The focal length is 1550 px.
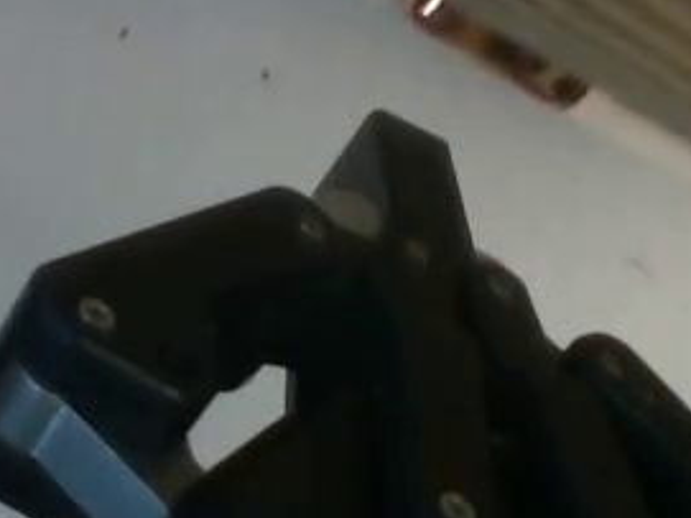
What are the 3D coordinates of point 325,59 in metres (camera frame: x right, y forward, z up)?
(-0.007, 0.482, 0.060)

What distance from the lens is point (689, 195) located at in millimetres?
523

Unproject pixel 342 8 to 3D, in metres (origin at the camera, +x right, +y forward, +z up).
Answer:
(-0.001, 0.473, 0.074)

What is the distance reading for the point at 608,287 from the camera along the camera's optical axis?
21.23 inches

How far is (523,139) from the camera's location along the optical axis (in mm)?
504

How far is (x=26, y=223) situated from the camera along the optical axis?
500 millimetres

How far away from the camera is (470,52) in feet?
1.594

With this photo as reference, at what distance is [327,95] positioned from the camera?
48.8 centimetres

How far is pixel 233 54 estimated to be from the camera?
1.564ft

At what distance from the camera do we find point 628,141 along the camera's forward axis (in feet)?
1.670

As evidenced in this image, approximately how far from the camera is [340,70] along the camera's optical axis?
0.484 meters
